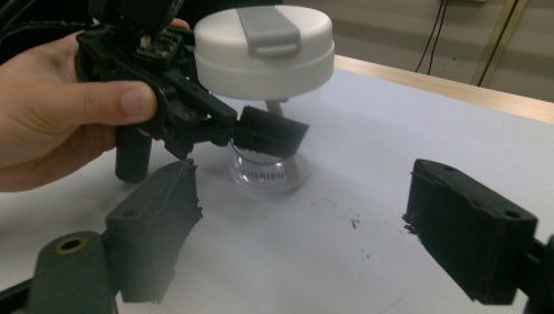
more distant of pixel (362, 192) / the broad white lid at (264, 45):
Pixel (362, 192)
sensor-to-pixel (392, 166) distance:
0.23 m
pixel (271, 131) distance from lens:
0.15 m
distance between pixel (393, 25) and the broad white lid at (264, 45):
1.41 m
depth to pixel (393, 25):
1.30 m
